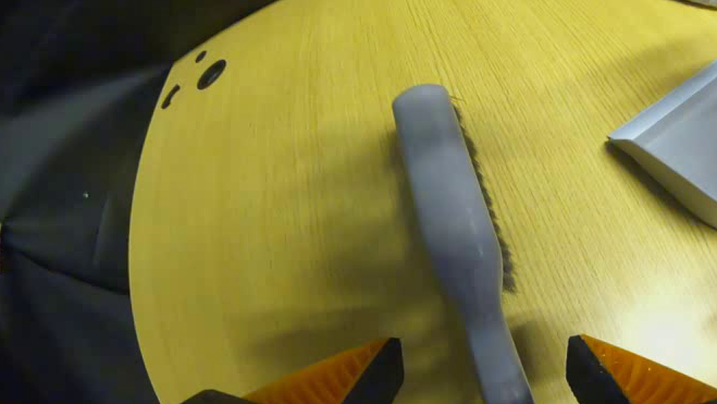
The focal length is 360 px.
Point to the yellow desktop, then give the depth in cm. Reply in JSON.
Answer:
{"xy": [298, 204], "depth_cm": 23.3}

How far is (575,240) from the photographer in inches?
5.93

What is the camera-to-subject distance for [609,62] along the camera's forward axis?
0.558 ft

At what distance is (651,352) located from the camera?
4.46 inches

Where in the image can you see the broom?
[467, 247]

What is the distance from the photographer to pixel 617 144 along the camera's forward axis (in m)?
0.15

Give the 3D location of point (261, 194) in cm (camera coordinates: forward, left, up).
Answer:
(25.1, 7.2, 0.6)

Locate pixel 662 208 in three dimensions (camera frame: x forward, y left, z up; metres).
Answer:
(0.132, -0.157, -0.006)

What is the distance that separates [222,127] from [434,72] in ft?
0.66

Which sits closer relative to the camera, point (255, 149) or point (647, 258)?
point (647, 258)

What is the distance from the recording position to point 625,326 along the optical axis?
0.12 metres

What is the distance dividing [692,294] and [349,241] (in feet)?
0.65

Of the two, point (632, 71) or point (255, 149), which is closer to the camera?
point (632, 71)

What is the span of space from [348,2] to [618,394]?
0.39 metres

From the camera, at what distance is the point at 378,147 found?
0.721 feet

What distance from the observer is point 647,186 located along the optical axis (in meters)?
0.14

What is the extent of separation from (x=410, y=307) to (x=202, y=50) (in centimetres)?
44.9

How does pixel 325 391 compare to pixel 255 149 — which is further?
pixel 255 149

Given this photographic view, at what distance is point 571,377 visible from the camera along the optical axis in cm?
10.6
